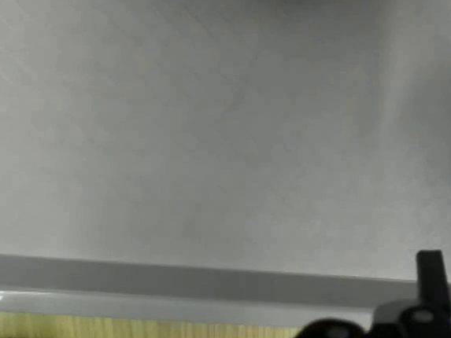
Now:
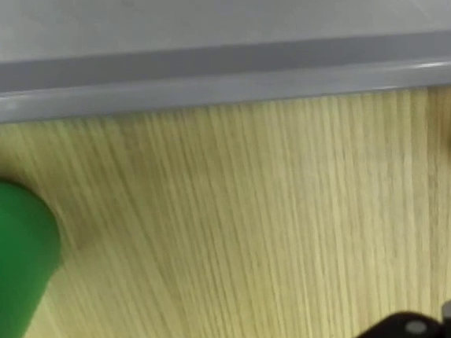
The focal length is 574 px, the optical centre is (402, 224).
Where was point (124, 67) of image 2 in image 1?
[174, 281]
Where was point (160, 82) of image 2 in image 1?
[202, 301]
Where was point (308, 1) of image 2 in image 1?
[342, 249]
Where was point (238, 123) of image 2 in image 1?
[260, 331]
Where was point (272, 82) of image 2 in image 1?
[298, 315]
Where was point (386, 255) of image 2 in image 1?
out of view
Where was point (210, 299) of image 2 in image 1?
out of view
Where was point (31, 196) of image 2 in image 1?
out of view
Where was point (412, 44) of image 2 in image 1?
hidden
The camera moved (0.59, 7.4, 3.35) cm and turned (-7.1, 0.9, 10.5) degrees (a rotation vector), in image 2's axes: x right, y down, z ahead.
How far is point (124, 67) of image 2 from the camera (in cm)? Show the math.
In image 1: (174, 281)
Lens distortion: small
Without the rotation = (174, 281) rotated by (7.1, -0.9, -10.5) degrees = (173, 251)
Disparity in y = 251 - 67 = 184 px
Pixels from centre = 251 - 224 = 27 px
Depth = (focal length · move down - pixels from centre · move ahead) / disparity = (574 · 7.4 - 27 · 3.35) / 184 = (4247.6 - 90.45) / 184 = 4157.15 / 184 = 22.6 cm
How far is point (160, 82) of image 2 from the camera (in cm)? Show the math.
In image 1: (202, 301)
Lens distortion: small
Without the rotation = (202, 301) rotated by (7.1, -0.9, -10.5) degrees = (205, 266)
Disparity in y = 266 - 82 = 184 px
Pixels from centre = 266 - 224 = 42 px
Depth = (focal length · move down - pixels from centre · move ahead) / disparity = (574 · 7.4 - 42 · 3.35) / 184 = (4247.6 - 140.7) / 184 = 4106.9 / 184 = 22.3 cm
